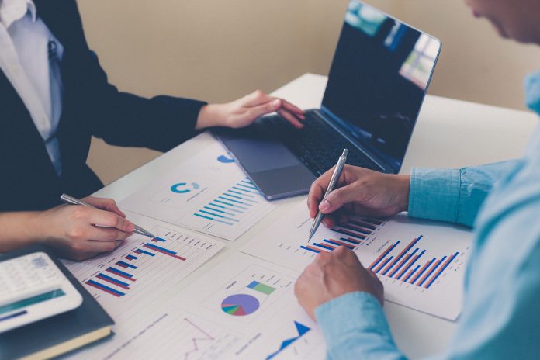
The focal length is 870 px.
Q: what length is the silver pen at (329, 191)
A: Approx. 0.137 metres
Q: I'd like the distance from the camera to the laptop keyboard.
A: Approx. 1.401 metres
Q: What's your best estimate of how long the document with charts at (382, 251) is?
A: Approx. 0.263 metres
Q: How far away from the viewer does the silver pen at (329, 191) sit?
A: Approx. 1.169 metres
